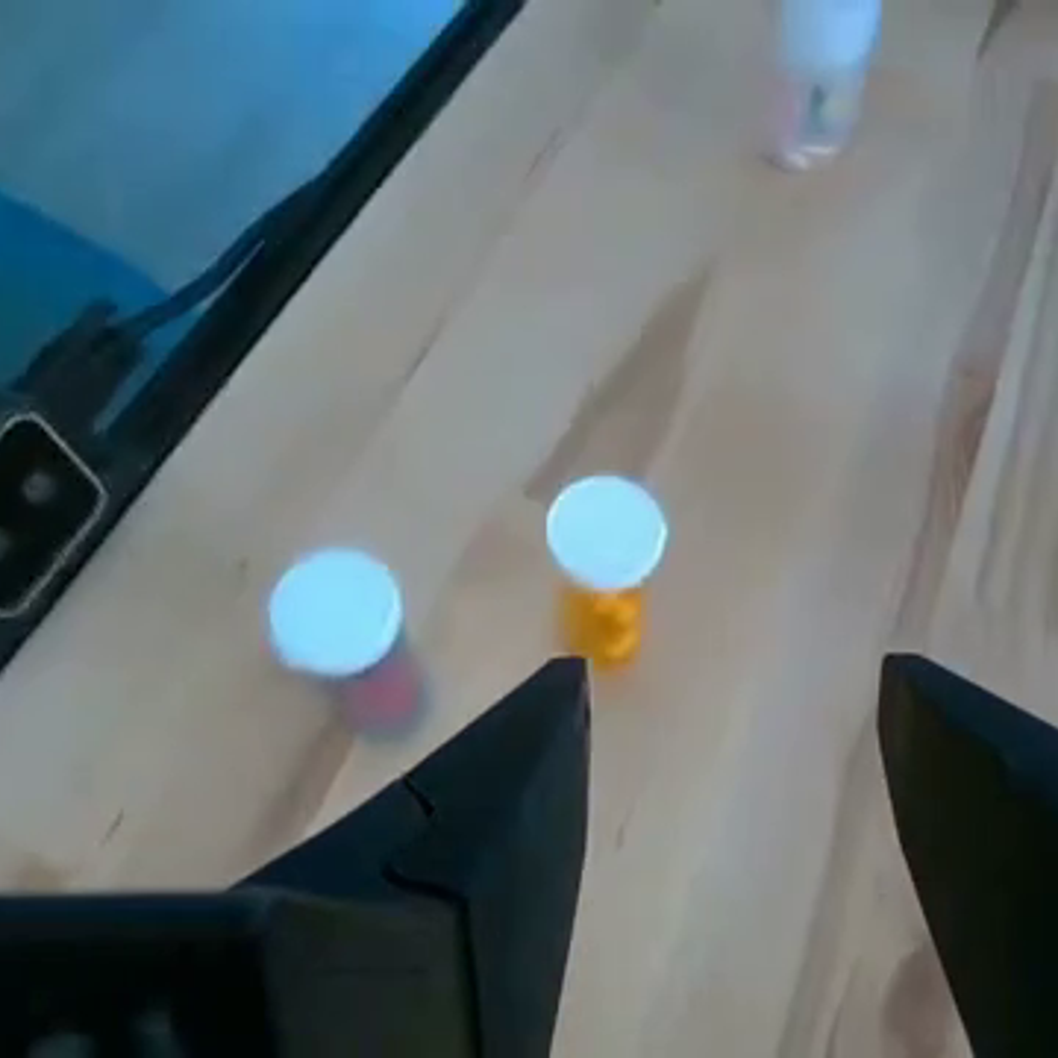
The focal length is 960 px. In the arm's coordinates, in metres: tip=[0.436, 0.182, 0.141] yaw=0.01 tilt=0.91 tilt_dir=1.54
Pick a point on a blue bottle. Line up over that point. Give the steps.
Blue bottle: pixel (339, 630)
Going straight down, the gripper lands at: (672, 912)
Error right in the picture: about -0.073 m
Error up in the picture: about 0.045 m
Picture right, in the arm's axes = (cos(yaw), sin(yaw)) = (cos(0.01), sin(0.01)) = (1.000, 0.010)
Picture up, in the arm's axes = (-sin(yaw), cos(yaw)) = (-0.010, 1.000)
Move = error right * picture right + error up * picture up = -0.073 * (1.000, 0.010) + 0.045 * (-0.010, 1.000) = (-0.073, 0.044) m
Goal = tip + move = (0.436, 0.182) + (-0.073, 0.044) = (0.363, 0.226) m
Length of the move = sqrt((-0.073)^2 + 0.044^2) = 0.085 m
Lined up already (within 0.02 m)? 0.085 >= 0.02, so no
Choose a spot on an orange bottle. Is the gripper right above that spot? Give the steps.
Orange bottle: pixel (603, 568)
Going straight down, the gripper lands at: (672, 912)
Error right in the picture: about -0.018 m
Error up in the picture: about 0.060 m
Picture right, in the arm's axes = (cos(yaw), sin(yaw)) = (cos(0.01), sin(0.01)) = (1.000, 0.010)
Picture up, in the arm's axes = (-sin(yaw), cos(yaw)) = (-0.010, 1.000)
Move = error right * picture right + error up * picture up = -0.018 * (1.000, 0.010) + 0.060 * (-0.010, 1.000) = (-0.019, 0.060) m
Goal = tip + move = (0.436, 0.182) + (-0.019, 0.060) = (0.417, 0.242) m
Length of the move = sqrt((-0.019)^2 + 0.060^2) = 0.063 m
Lined up (within 0.02 m)? 0.063 >= 0.02, so no
